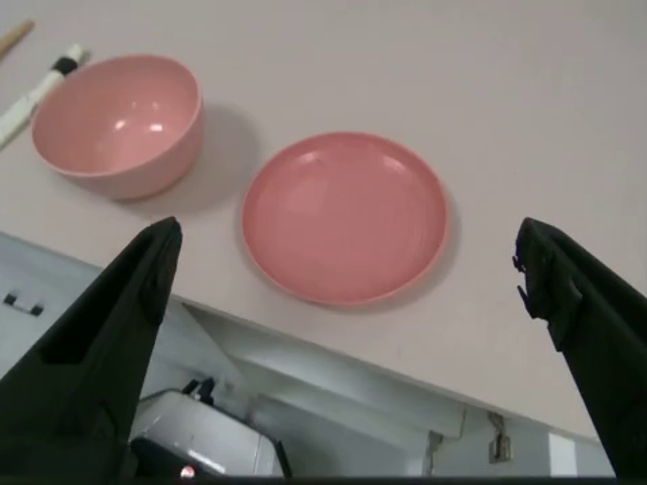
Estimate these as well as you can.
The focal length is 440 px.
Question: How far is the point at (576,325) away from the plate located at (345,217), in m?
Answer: Straight line: 0.278 metres.

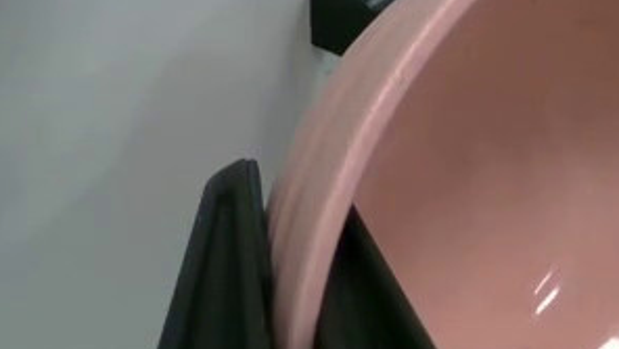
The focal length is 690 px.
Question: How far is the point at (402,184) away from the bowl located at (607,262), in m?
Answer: Straight line: 0.059 metres.

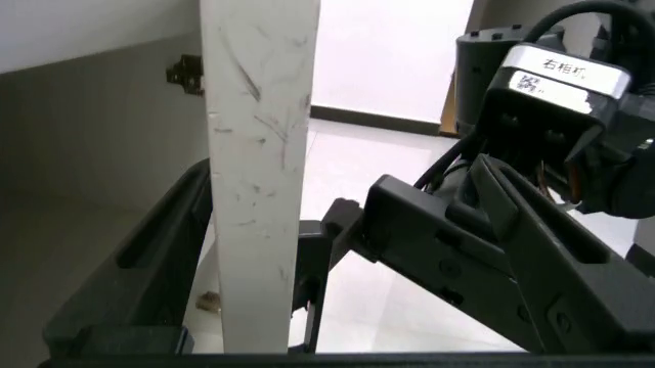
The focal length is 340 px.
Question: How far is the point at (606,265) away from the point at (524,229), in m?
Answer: Straight line: 0.022 metres.

